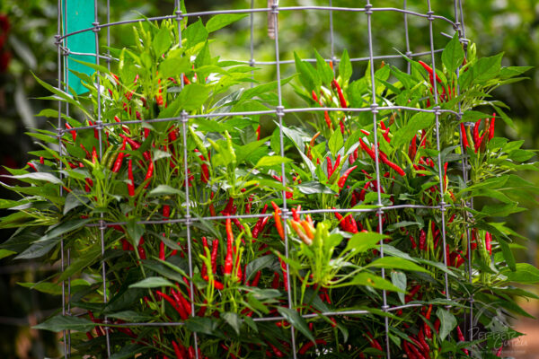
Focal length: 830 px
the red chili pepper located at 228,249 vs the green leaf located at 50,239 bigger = green leaf
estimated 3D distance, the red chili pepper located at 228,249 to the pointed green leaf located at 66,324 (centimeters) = 18.3
